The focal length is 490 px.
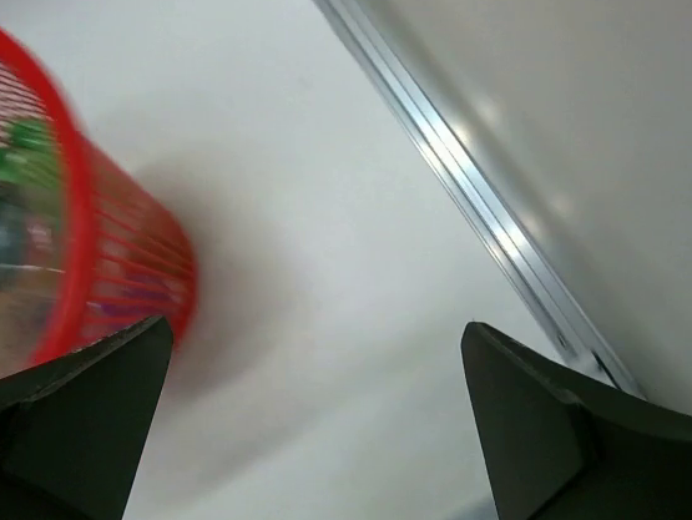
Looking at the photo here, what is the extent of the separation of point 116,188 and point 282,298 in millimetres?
163

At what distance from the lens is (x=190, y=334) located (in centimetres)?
42.2

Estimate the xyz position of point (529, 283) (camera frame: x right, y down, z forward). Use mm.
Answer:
(149, 19, 399)

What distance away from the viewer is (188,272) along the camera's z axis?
41.3cm

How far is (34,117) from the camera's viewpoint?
29.9 cm

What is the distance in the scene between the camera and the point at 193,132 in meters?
0.451

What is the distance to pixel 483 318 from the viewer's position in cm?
39.7

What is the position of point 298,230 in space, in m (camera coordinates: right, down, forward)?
(-0.041, -0.026, 0.426)

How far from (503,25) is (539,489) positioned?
1.364ft

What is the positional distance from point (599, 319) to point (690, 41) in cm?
22.9

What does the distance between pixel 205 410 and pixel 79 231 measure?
0.772 feet

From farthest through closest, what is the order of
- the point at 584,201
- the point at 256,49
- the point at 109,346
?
the point at 256,49 → the point at 584,201 → the point at 109,346

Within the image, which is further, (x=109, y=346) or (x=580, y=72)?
(x=580, y=72)

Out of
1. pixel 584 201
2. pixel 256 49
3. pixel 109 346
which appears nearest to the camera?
pixel 109 346

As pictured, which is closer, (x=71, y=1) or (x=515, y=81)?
(x=515, y=81)

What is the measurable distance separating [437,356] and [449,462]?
0.084 m

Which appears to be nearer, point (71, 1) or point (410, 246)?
point (410, 246)

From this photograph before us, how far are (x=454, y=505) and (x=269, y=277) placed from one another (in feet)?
0.781

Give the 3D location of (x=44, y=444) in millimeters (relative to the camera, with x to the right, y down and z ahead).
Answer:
(-55, 34, 86)

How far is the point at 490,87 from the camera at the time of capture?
0.412 metres

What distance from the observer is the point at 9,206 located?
301 mm

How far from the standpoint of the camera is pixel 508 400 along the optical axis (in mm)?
111

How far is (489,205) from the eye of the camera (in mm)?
414
